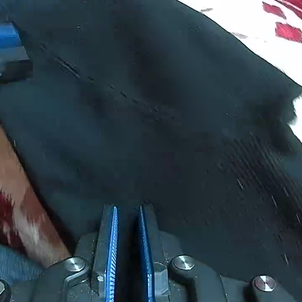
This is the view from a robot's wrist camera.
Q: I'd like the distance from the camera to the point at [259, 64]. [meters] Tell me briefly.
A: In this image, the depth of the point at [259, 64] is roughly 0.169 meters.
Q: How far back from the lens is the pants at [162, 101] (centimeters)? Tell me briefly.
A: The pants at [162, 101] has a depth from the camera of 16.6 centimeters.
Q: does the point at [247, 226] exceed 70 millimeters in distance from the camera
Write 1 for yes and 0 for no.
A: 1
